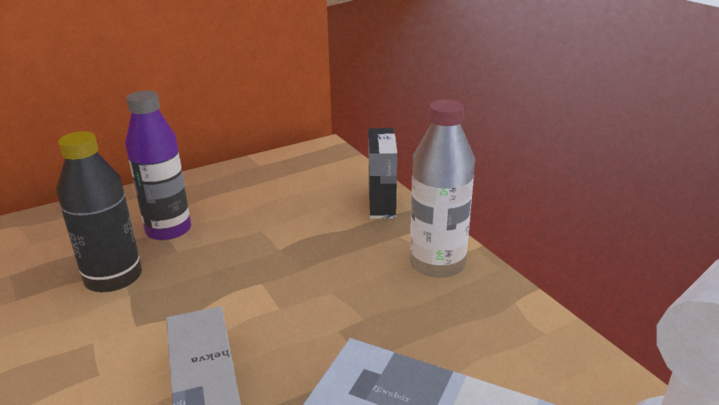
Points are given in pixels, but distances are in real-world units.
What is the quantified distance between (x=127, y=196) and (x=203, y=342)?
33.8 centimetres

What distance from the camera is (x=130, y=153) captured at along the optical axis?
2.071ft

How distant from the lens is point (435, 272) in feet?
2.004

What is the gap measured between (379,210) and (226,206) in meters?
0.182

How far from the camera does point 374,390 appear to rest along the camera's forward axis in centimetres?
44.3

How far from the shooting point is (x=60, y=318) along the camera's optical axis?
56.9 cm

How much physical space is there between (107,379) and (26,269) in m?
0.202

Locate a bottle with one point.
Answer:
(96, 216)

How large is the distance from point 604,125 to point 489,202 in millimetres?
899

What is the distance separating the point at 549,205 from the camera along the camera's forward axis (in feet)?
7.108

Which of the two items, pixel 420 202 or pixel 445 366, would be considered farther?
pixel 420 202

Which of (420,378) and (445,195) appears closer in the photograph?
(420,378)

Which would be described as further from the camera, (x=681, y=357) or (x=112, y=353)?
(x=112, y=353)

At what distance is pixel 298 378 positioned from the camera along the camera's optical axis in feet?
1.647

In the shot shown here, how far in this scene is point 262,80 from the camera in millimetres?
855

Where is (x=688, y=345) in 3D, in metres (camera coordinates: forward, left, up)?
(0.346, -0.182, -0.078)

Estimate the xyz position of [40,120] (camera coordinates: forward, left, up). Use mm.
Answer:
(736, 374, 96)

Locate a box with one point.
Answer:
(382, 173)

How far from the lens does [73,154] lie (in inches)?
21.30
